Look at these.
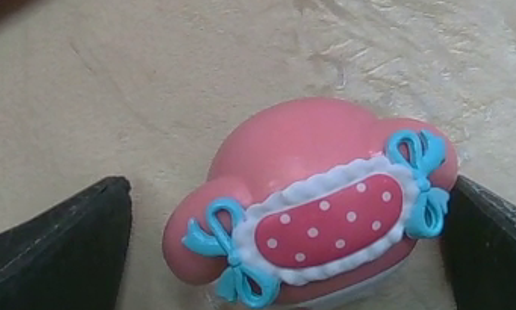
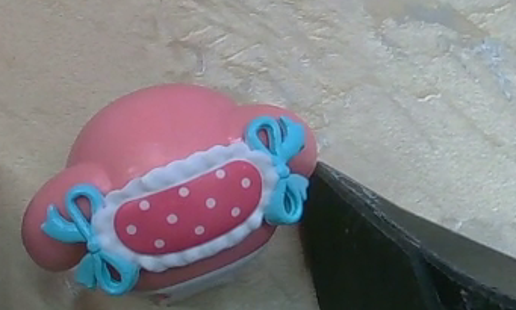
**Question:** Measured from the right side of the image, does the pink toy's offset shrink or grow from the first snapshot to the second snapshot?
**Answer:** Grow.

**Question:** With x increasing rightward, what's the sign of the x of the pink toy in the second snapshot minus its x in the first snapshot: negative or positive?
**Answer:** Negative.

